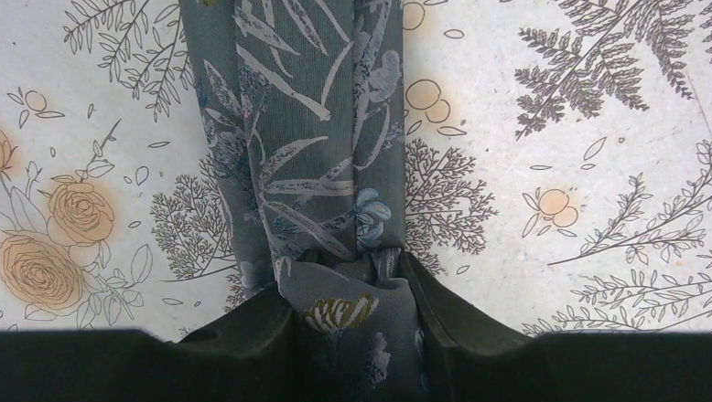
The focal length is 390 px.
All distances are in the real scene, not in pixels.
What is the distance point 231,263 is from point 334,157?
66mm

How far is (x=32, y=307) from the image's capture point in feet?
0.593

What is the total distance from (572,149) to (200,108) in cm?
12.7

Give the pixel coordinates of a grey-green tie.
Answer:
[297, 121]

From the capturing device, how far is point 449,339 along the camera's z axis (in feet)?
0.230

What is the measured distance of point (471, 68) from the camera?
0.125m

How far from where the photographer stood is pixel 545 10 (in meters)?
0.117

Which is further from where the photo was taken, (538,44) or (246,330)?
(538,44)

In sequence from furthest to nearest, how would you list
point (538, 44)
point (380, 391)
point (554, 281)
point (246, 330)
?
point (554, 281)
point (538, 44)
point (380, 391)
point (246, 330)

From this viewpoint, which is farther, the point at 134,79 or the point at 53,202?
the point at 53,202

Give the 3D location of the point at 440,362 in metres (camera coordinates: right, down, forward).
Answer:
(0.016, 0.030, 0.071)

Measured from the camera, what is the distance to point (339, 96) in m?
0.124

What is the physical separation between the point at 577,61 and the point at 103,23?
155mm

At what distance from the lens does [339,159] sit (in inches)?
5.17

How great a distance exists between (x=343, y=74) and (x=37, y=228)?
0.475 ft

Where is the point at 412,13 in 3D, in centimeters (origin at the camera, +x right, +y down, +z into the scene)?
(1.7, -5.8, 12.2)

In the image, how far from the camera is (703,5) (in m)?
0.112

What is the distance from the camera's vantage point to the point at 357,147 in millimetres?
132
